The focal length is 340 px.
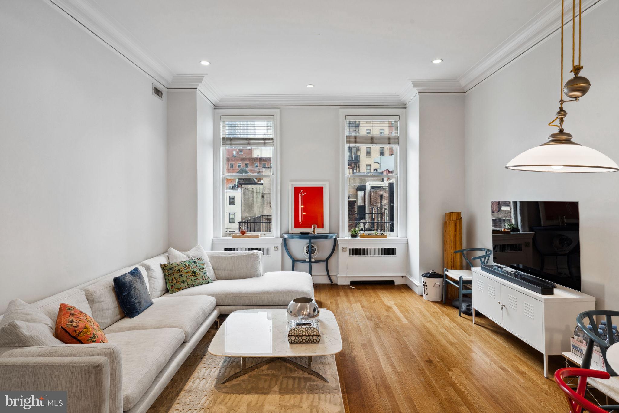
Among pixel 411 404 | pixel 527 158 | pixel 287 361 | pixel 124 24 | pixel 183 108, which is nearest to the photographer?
pixel 527 158

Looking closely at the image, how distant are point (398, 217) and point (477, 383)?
10.6 ft

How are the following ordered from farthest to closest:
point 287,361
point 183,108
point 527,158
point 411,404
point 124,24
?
point 183,108 → point 124,24 → point 287,361 → point 411,404 → point 527,158

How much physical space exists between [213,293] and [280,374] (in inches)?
51.1

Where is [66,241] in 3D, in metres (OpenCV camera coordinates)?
(-1.95, 0.28, 2.73)

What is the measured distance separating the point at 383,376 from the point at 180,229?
324cm

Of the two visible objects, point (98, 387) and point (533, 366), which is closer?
point (98, 387)

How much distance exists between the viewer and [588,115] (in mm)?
2736

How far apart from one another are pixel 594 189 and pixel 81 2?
4383 millimetres

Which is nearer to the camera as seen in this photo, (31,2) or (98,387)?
(98,387)

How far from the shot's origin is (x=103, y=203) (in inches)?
126

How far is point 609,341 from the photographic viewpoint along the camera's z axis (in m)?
2.12

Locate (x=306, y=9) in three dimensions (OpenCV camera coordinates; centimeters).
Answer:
(-2, -170, 293)

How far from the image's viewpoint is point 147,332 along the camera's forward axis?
2490 millimetres

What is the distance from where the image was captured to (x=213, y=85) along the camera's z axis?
4855 millimetres

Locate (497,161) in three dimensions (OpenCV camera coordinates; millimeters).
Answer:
(2226, -538, 4027)

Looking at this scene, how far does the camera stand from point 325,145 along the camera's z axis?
18.2ft

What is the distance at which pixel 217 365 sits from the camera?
2.80 metres

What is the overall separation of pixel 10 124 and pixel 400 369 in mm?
3321

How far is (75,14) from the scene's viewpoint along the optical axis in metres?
2.81

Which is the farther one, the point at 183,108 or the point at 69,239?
the point at 183,108

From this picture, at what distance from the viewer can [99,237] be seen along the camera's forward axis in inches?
124

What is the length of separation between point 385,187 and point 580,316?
364 cm
